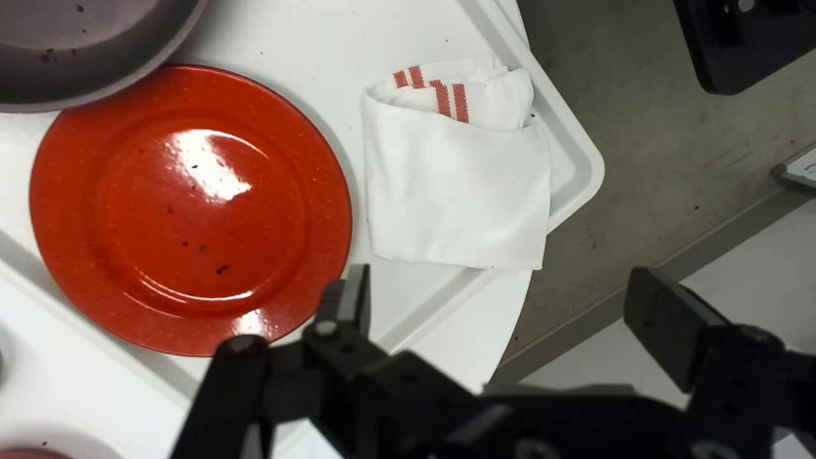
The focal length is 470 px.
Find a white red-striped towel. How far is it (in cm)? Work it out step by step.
Pixel: (457, 152)
Endpoints: (452, 61), (461, 264)
Apparent span = √((461 − 452)² + (264 − 61)²) = 203 px
Real span ≈ 18.3 cm
Depth = focal length × real span ÷ apparent span = 470 × 18.3 ÷ 203 = 42.4 cm
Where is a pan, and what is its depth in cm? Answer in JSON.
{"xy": [83, 46], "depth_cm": 35.8}
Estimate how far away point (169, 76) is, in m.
0.365
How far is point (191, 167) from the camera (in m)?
0.396
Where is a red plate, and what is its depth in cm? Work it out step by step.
Pixel: (191, 203)
Endpoints: (53, 276), (332, 154)
Apparent span = √((332 − 53)² + (276 − 154)²) = 305 px
Real span ≈ 26.0 cm
Depth = focal length × real span ÷ apparent span = 470 × 26.0 ÷ 305 = 40.1 cm
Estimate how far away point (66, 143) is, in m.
0.371
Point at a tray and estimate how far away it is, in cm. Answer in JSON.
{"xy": [319, 48], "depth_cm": 38.9}
